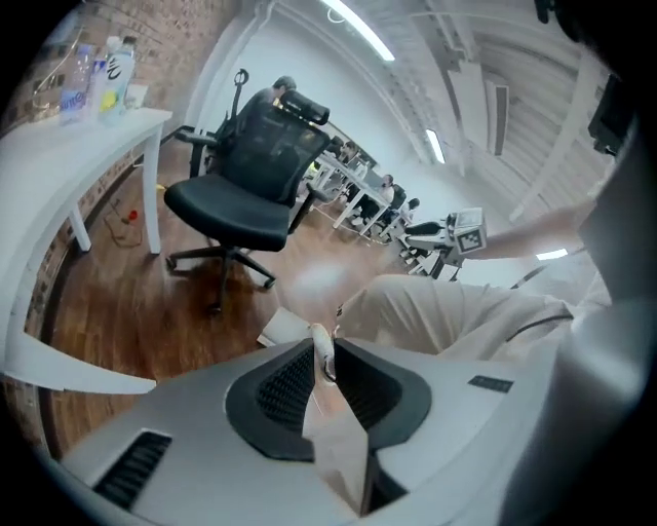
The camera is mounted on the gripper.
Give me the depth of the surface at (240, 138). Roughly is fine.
I'd say 0.70 meters.
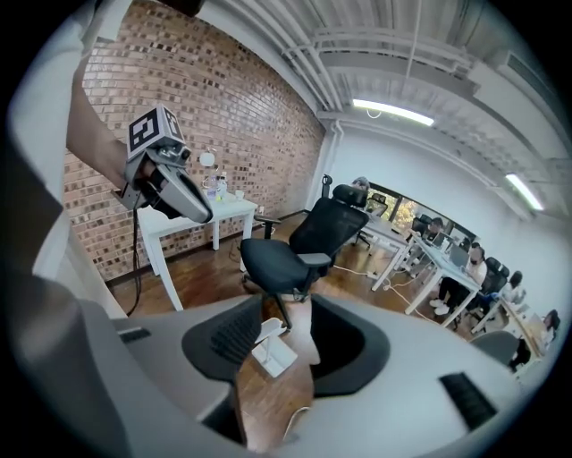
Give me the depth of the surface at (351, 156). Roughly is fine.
I'd say 2.96 meters.
